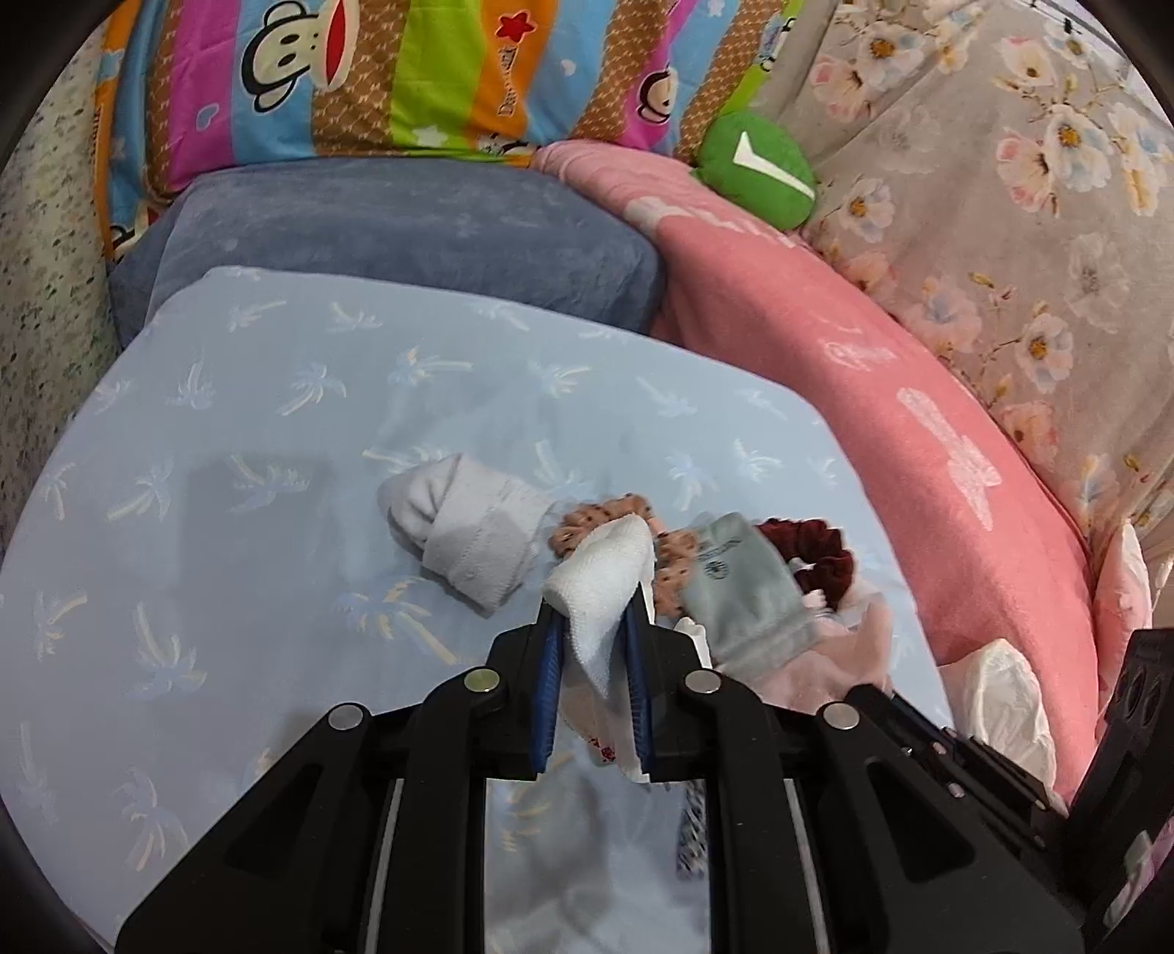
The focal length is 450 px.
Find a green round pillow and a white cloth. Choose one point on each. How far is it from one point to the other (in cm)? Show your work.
Green round pillow: pixel (748, 160), depth ~ 89.6 cm
White cloth: pixel (475, 518), depth ~ 17.9 cm
Offset across the image ~ 94.0 cm
Depth offset = 89.6 - 17.9 = 71.7 cm
Total distance = sqrt(offset across the image**2 + depth offset**2) = sqrt(94.0**2 + 71.7**2) = 118.2 cm
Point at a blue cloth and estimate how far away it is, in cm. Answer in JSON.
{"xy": [495, 230], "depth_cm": 50.0}
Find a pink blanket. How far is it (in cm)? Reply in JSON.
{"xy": [963, 468], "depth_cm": 45.8}
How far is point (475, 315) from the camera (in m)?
0.338
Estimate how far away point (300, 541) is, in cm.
17.9
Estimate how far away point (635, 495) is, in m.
0.250
